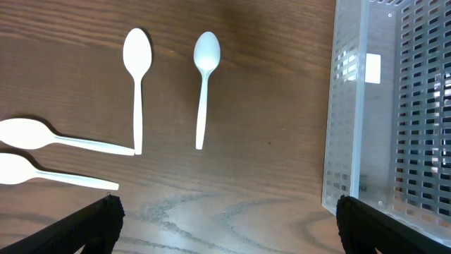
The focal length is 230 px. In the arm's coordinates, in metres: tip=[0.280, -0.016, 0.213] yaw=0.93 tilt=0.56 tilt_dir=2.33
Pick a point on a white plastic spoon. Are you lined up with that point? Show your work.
White plastic spoon: pixel (25, 133)
Spot straight below the gripper: (209, 166)
Error right in the picture ≈ -0.239 m
Error up in the picture ≈ 0.041 m
Picture right, in the arm's axes = (cos(yaw), sin(yaw)) = (cos(0.93), sin(0.93)) = (0.598, 0.802)
Picture up, in the arm's axes = (-sin(yaw), cos(yaw)) = (-0.802, 0.598)
Move = error right × picture right + error up × picture up = -0.239 × (0.598, 0.802) + 0.041 × (-0.802, 0.598) = (-0.176, -0.167) m
Goal = tip + move = (0.280, -0.016) + (-0.176, -0.167) = (0.104, -0.183) m
Distance to move = √((-0.176)² + (-0.167)²) = 0.243 m
Lined up (within 0.02 m)? 0.243 ≥ 0.02, so no
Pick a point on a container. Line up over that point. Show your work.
Container: pixel (387, 158)
Spot straight below the gripper: (209, 166)
Error right in the picture ≈ 0.267 m
Error up in the picture ≈ 0.012 m
Picture right, in the arm's axes = (cos(yaw), sin(yaw)) = (cos(0.93), sin(0.93)) = (0.598, 0.802)
Picture up, in the arm's axes = (-sin(yaw), cos(yaw)) = (-0.802, 0.598)
Move = error right × picture right + error up × picture up = 0.267 × (0.598, 0.802) + 0.012 × (-0.802, 0.598) = (0.150, 0.221) m
Goal = tip + move = (0.280, -0.016) + (0.150, 0.221) = (0.430, 0.205) m
Distance to move = √(0.150² + 0.221²) = 0.267 m
Already lined up (within 0.02 m)? 0.267 ≥ 0.02, so no
